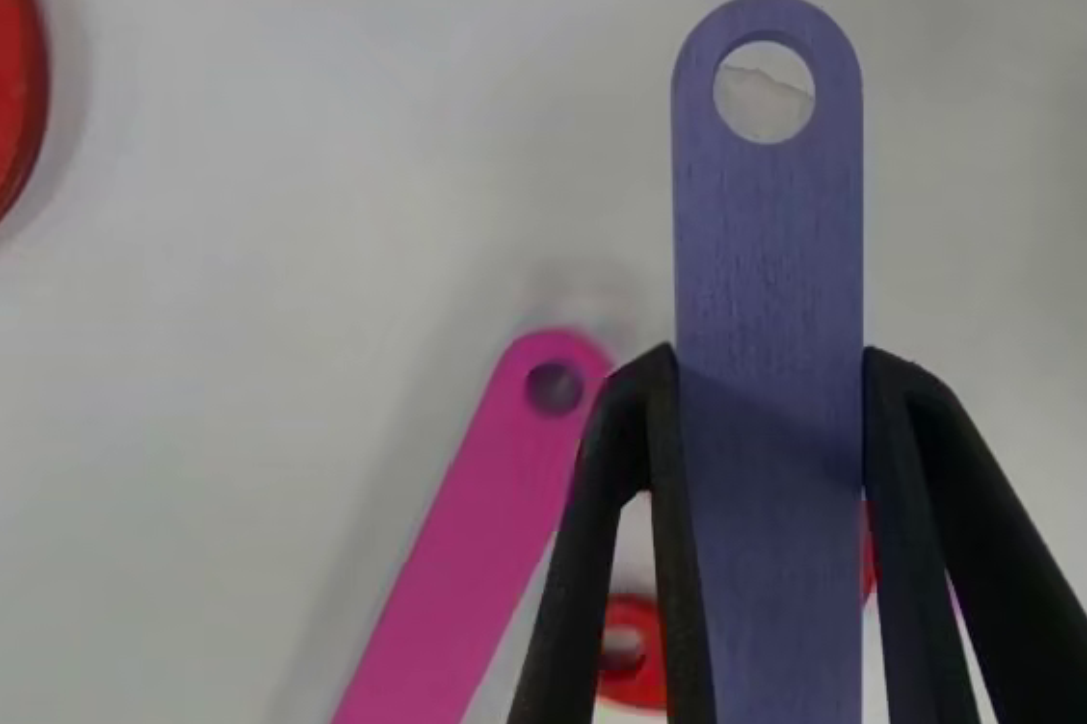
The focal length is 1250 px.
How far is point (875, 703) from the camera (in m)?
0.218
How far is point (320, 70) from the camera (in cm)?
19.9
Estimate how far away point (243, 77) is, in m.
0.199
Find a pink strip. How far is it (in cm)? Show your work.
Position in the image: (505, 486)
Edge pixels: (370, 638), (475, 687)
Apparent span = √((475 - 370)² + (687 - 638)²) = 116 px
True span ≈ 1.9 cm
Depth = focal length × true span / apparent span = 1250 × 1.9 / 116 = 20.5 cm
